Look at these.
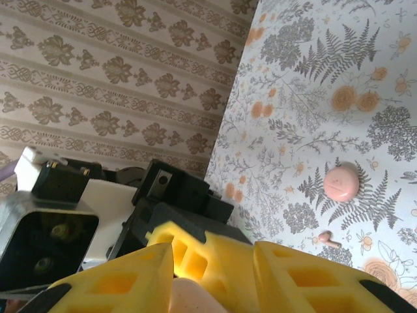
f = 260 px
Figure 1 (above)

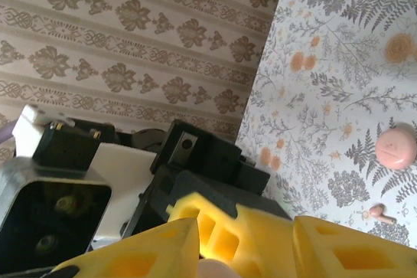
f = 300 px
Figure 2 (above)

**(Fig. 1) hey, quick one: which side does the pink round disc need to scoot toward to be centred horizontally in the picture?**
left

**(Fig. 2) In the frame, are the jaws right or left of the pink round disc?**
left

